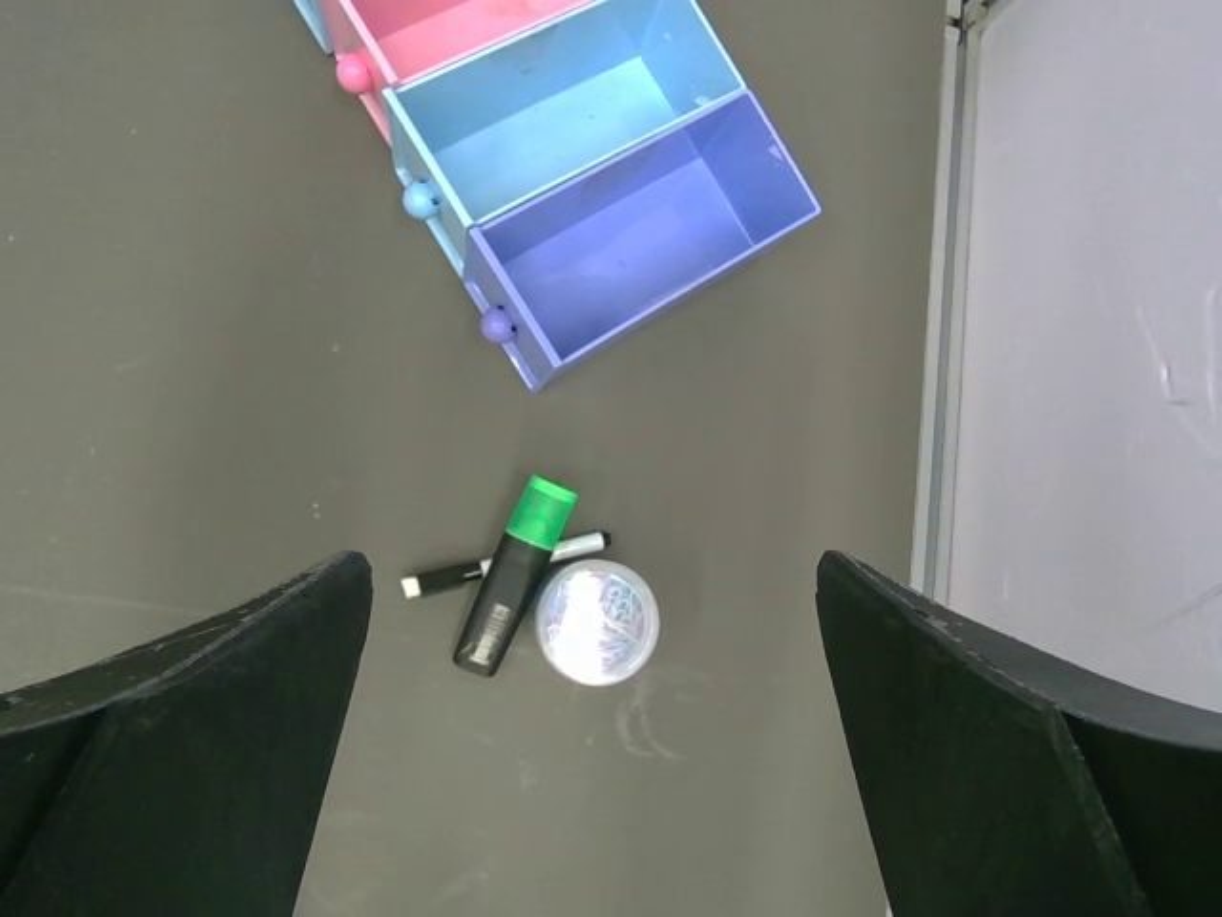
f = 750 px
Q: Where along the depth axis is the purple tray seen at (583,262), counting from the camera, in cm?
A: About 42.4 centimeters
Q: Please, the length of the purple tray seen at (583,262), in cm?
A: About 17.8 centimeters
